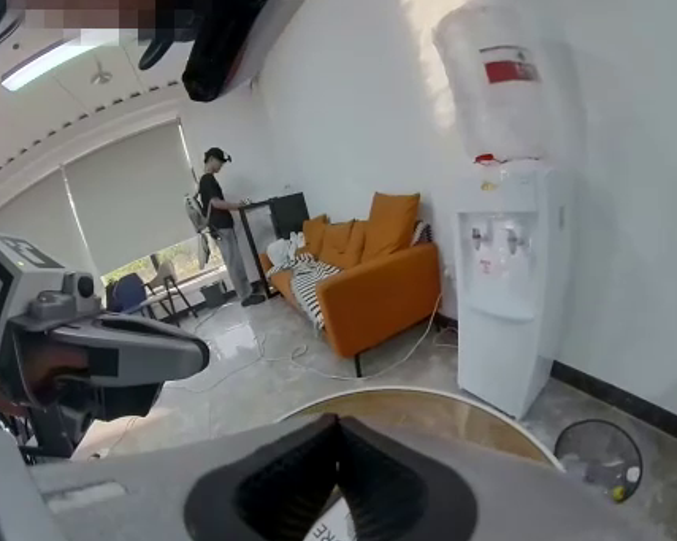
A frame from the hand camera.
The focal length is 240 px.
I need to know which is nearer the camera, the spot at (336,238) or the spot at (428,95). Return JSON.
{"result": "spot at (428,95)"}
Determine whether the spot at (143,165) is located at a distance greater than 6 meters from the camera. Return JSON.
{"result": false}
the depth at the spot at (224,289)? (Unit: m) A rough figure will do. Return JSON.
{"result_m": 3.0}
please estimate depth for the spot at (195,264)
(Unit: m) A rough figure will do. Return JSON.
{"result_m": 3.0}
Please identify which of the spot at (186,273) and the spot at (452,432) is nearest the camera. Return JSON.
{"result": "spot at (452,432)"}
